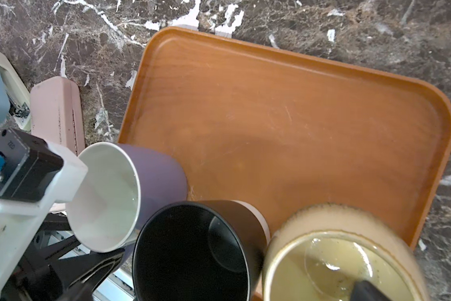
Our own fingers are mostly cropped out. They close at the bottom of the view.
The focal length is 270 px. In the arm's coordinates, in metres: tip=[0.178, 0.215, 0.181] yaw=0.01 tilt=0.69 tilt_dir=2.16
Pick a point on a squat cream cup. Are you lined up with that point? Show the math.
Squat cream cup: pixel (315, 236)
Spot straight below the gripper: (274, 239)
Offset right in the image ≈ 0.027 m
Offset up in the image ≈ 0.006 m
Image right, in the arm's axes = (cos(yaw), sin(yaw)) = (cos(0.01), sin(0.01)) = (1.000, 0.010)
Image up, in the arm's axes = (-sin(yaw), cos(yaw)) = (-0.010, 1.000)
Move = offset right × image right + offset up × image up = 0.027 × (1.000, 0.010) + 0.006 × (-0.010, 1.000) = (0.027, 0.006) m
Target = tip + move = (0.178, 0.215) + (0.027, 0.006) = (0.205, 0.221) m
Distance to move = √(0.027² + 0.006²) = 0.028 m
Lined up (within 0.02 m)? 0.028 ≥ 0.02, so no
